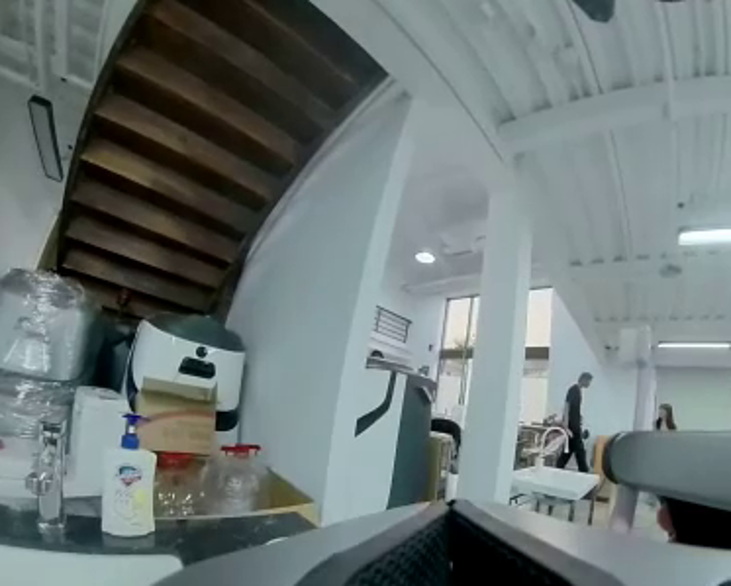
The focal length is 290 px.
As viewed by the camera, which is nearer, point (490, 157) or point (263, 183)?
point (490, 157)

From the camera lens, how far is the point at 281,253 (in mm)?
1864

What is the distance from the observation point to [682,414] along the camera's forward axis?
9.049 feet

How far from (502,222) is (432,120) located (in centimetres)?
73.4

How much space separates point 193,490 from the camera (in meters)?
0.870

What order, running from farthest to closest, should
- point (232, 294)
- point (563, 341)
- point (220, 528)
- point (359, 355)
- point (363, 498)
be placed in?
point (563, 341), point (232, 294), point (363, 498), point (359, 355), point (220, 528)

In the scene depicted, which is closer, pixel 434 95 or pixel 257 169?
pixel 434 95

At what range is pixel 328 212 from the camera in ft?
5.156

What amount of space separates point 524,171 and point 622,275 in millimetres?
1701

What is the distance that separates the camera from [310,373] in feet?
3.728

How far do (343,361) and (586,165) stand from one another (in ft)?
6.678

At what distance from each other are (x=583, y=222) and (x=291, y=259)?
2306 millimetres

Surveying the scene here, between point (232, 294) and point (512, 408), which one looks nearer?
point (512, 408)

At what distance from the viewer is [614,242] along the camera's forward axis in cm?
215.3

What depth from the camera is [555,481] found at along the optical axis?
1220mm

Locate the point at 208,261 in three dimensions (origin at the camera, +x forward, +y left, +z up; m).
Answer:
(2.186, 1.130, 0.254)

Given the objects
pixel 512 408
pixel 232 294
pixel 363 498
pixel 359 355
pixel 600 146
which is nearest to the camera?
pixel 359 355

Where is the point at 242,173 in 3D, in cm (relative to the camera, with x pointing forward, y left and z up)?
(177.6, 73.0, 70.5)

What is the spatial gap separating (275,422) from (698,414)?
601.3 centimetres

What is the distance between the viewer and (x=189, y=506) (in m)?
0.812

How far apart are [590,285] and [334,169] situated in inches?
118.99

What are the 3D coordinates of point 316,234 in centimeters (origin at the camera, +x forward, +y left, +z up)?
(157.0, 24.8, 29.7)

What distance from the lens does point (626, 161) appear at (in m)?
1.481
